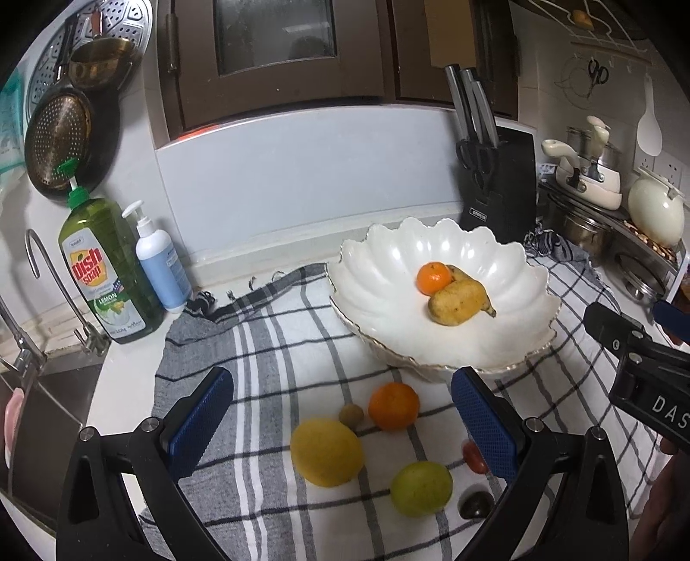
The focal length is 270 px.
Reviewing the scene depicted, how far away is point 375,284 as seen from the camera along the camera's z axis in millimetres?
365

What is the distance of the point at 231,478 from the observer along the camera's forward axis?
0.182 metres

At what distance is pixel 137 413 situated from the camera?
23.0 centimetres

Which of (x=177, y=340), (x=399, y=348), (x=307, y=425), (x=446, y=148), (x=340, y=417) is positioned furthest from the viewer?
(x=446, y=148)

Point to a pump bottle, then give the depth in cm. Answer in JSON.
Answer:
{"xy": [162, 268], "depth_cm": 32.0}

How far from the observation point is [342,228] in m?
0.442

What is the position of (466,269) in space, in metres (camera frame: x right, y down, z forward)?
(0.189, -0.035, 0.371)

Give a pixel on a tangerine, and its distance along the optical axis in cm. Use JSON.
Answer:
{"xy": [434, 278], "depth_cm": 32.7}

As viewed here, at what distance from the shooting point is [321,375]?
274 mm

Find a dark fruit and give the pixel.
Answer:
[475,504]

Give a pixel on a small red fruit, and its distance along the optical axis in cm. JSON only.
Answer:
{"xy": [473, 458], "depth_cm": 17.2}

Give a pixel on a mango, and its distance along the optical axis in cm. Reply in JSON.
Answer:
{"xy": [458, 301], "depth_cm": 27.9}

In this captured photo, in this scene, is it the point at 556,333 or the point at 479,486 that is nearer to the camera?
the point at 479,486

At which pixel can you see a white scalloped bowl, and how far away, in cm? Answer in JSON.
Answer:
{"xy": [388, 268], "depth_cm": 38.3}

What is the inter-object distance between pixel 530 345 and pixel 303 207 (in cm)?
37.5

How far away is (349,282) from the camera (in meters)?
0.335

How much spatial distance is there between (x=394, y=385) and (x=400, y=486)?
0.092m

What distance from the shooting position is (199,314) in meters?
0.326

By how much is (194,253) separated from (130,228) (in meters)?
0.126

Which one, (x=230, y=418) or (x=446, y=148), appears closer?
(x=230, y=418)

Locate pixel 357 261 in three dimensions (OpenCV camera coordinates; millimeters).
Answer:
(21, -43, 358)

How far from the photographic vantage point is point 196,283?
16.23 inches

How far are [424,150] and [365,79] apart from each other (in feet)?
0.539
